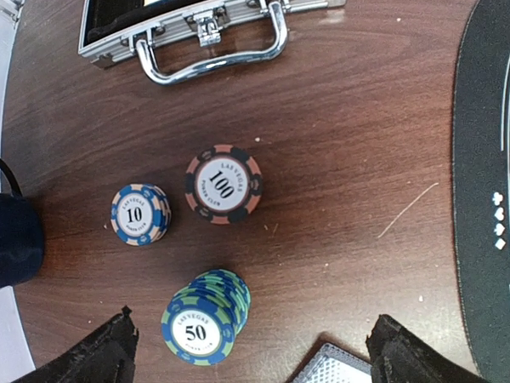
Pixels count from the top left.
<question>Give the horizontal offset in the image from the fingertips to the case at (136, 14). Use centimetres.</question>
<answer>Approximately 8.1 cm left.</answer>
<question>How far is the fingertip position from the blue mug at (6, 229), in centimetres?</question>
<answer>The gap is 20.5 cm.</answer>
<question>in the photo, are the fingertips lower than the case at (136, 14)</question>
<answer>Yes.</answer>
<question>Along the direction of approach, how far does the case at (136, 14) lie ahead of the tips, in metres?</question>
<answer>About 0.137 m, forward only.</answer>
